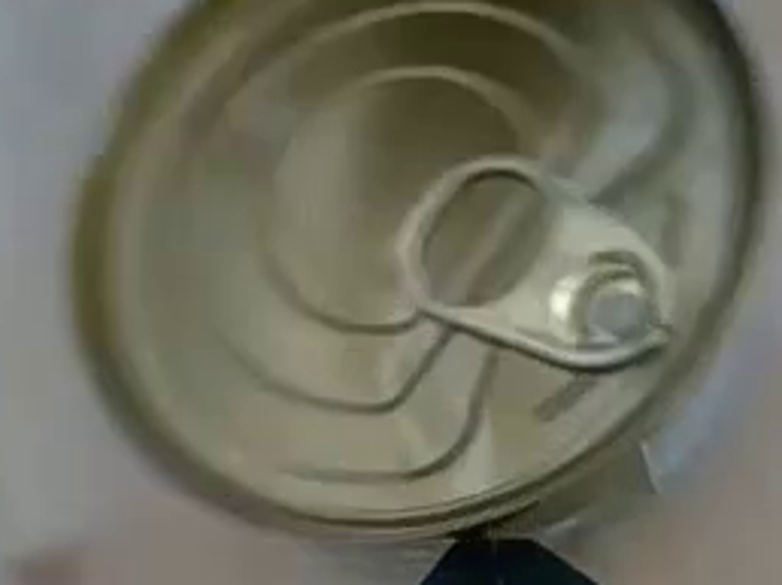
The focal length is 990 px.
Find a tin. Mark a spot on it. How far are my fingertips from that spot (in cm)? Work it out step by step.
Where the fingertips would meet: pixel (510, 577), depth: about 10.9 cm
Tin: pixel (416, 231), depth: about 12.0 cm
Forward = object depth - fingertip depth = 12.0 - 10.9 = 1.1 cm
Right of the fingertips: about -1.0 cm
Down from the fingertips: about -4.0 cm
Total distance = sqrt(forward^2 + right^2 + down^2) = sqrt(1.1^2 + (-1.0)^2 + (-4.0)^2) = 4.3 cm
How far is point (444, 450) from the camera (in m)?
0.113
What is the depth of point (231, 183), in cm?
12.6
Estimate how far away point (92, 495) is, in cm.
15.3
